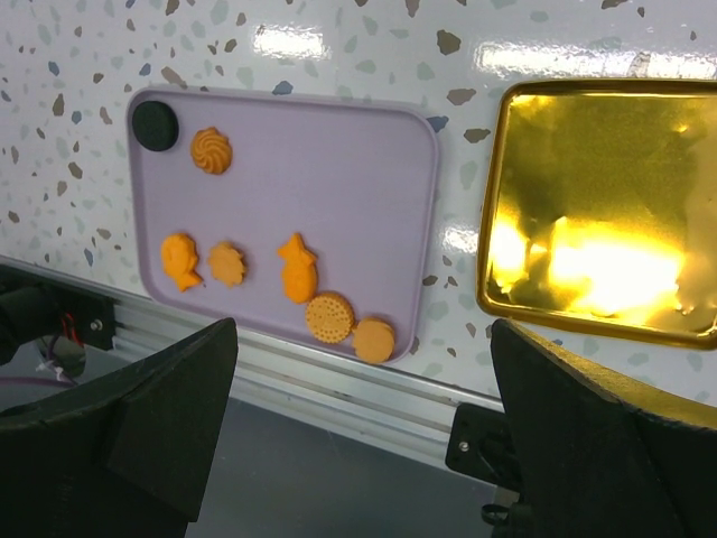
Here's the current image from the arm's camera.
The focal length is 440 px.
For the orange swirl @ (210, 145), is its width over 6 centimeters? Yes or no? -> No.
Looking at this photo, what's the depth of the orange swirl @ (210, 145)? Give it in centimetres. -> 39.6 centimeters.
How far from the camera would you say the lilac tray @ (334, 173) is? Give it in centimetres. -> 37.4 centimeters.
